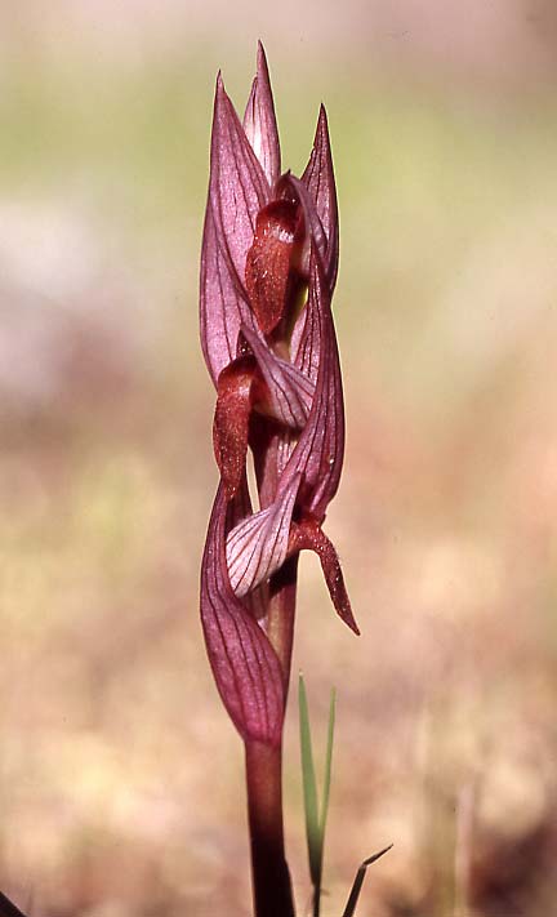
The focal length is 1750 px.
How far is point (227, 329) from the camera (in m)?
0.17
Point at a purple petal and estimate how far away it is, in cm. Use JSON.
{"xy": [324, 410], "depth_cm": 16.2}
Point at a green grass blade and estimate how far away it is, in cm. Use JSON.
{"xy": [308, 788], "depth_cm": 17.6}
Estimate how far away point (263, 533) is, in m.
0.17
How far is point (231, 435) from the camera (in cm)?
16.5
